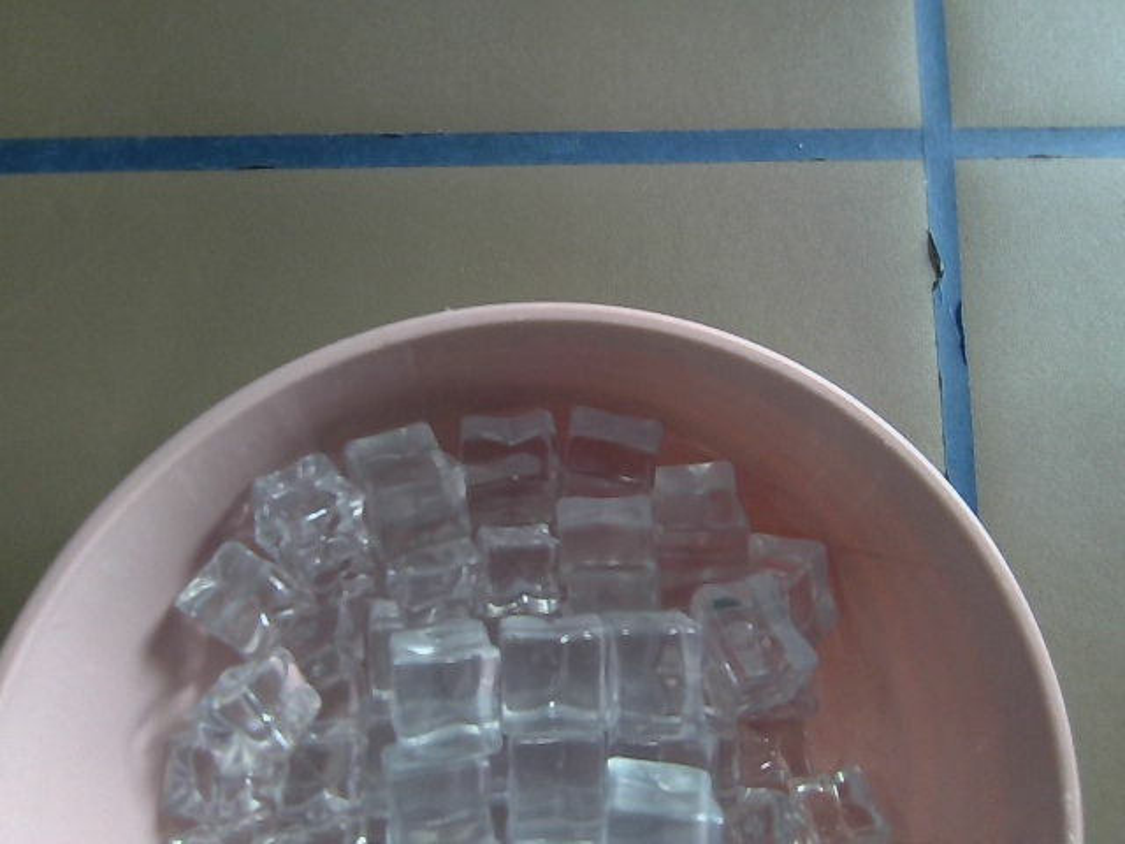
<question>How wide does the hand have to open to take the ice at (239, 598)?</question>
<answer>A gripper closing on the ice at (239, 598) needs an opening of about 2.2cm.</answer>
<question>how far away is the ice at (239, 598) from the camera in this shot</question>
<answer>In this image, the depth of the ice at (239, 598) is roughly 18.0cm.</answer>
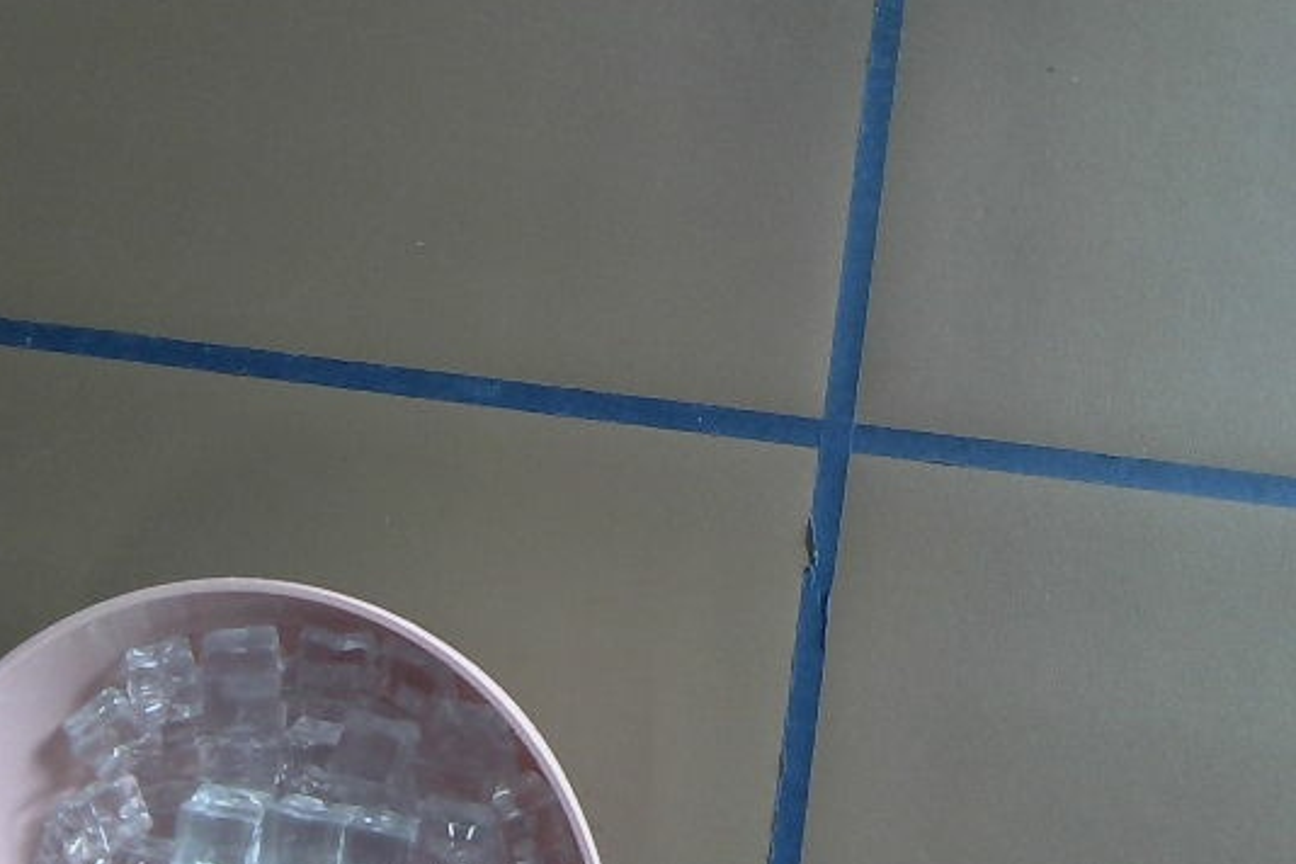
<question>how far away is the ice at (161, 671) from the camera in this shot</question>
<answer>In this image, the depth of the ice at (161, 671) is roughly 33.3cm.</answer>
